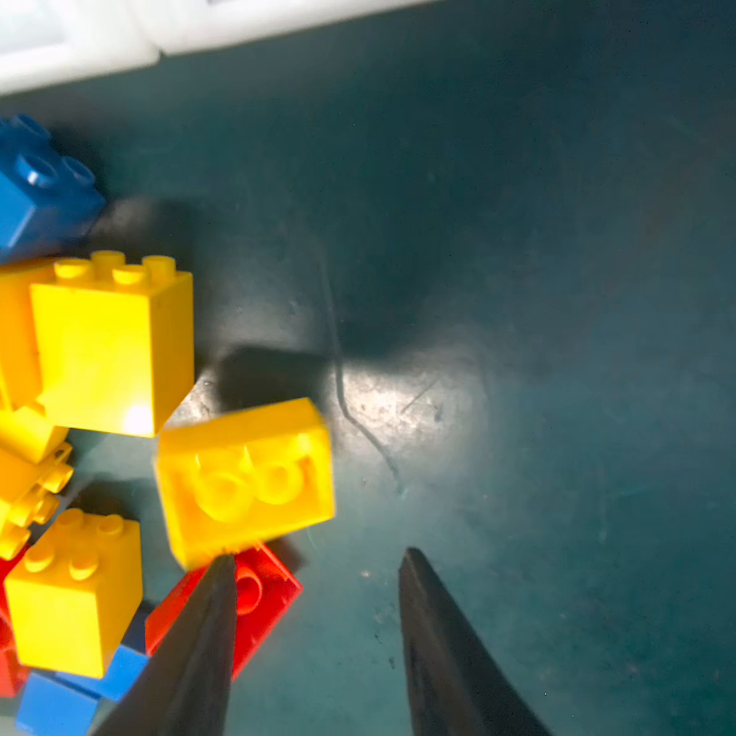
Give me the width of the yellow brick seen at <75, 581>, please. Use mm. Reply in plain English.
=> My estimate is 51 millimeters.
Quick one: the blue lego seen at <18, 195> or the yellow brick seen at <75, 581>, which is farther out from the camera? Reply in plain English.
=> The yellow brick is the more distant one.
